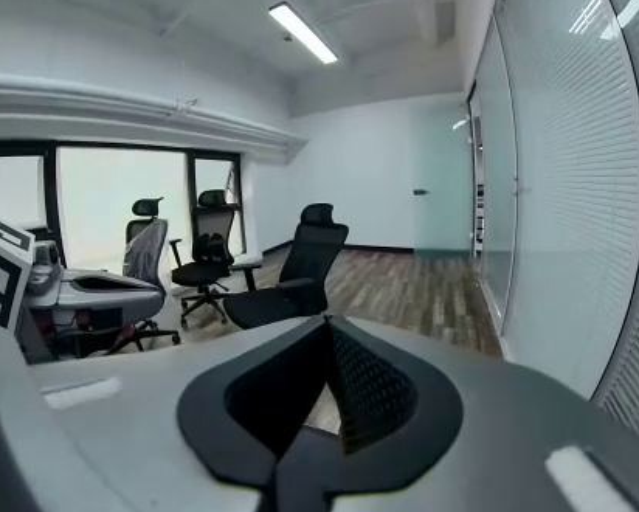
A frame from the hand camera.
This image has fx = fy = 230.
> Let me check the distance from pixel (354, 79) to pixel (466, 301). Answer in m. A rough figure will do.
Just about 3.4m.
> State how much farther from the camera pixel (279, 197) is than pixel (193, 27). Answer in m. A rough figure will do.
Close to 2.2m.
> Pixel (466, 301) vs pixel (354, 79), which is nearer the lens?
Pixel (466, 301) is closer.
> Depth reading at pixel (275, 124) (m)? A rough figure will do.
That's 3.4m.
